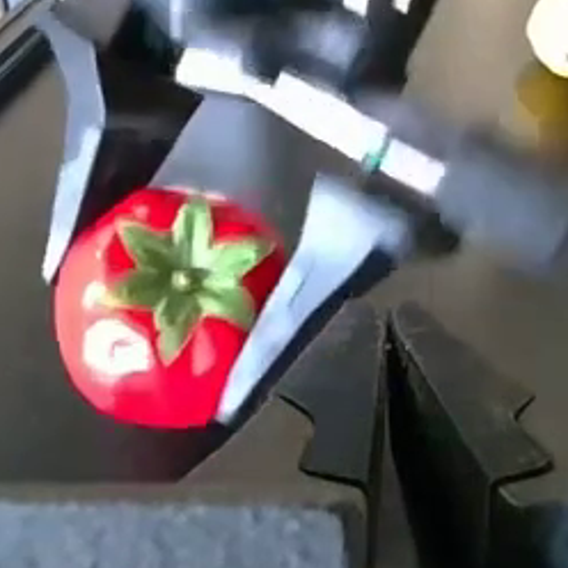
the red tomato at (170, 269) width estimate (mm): 57
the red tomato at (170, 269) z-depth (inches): 8.2
